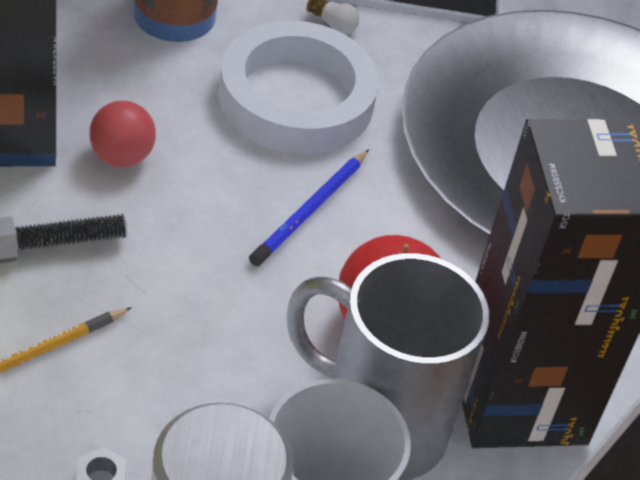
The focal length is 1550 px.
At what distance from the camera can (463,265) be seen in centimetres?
98.5

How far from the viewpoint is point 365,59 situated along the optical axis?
106.8 centimetres

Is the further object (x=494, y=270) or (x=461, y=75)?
(x=461, y=75)

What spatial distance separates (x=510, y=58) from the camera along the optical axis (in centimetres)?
111.0

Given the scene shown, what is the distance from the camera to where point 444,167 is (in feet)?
3.345

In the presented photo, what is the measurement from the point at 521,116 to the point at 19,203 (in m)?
0.352

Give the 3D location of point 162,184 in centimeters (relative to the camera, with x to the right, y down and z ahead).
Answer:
(-10.2, -3.6, 99.8)

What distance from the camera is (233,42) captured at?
3.484ft

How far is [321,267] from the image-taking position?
968 millimetres

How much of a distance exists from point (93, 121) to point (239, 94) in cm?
10.3

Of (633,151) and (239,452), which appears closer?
(239,452)

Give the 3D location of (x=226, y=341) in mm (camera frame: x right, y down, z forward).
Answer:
(-56, 60, 920)

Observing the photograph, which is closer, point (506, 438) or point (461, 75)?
point (506, 438)

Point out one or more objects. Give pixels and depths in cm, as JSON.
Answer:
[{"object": "bulb", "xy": [335, 14], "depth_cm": 110.5}, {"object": "mug", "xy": [407, 323], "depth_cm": 87.5}]

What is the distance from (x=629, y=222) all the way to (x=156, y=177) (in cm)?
35.8

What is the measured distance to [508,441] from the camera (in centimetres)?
88.9

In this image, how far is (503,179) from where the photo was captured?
1.035 metres

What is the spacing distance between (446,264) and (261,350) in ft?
0.471
